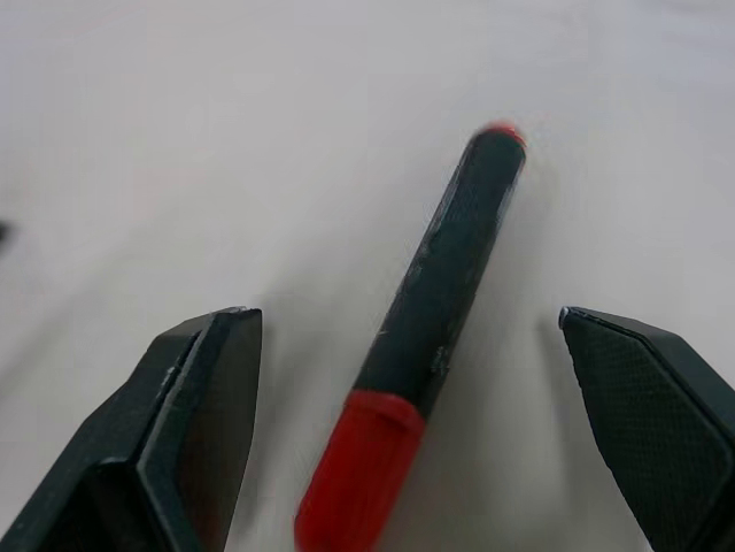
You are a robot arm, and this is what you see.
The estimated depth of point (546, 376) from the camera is 0.103 m.
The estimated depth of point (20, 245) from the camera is 0.114 m.
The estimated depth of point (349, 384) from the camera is 0.101 m.
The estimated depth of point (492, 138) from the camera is 0.118 m.
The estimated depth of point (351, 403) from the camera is 0.085 m.
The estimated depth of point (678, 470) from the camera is 0.063 m.
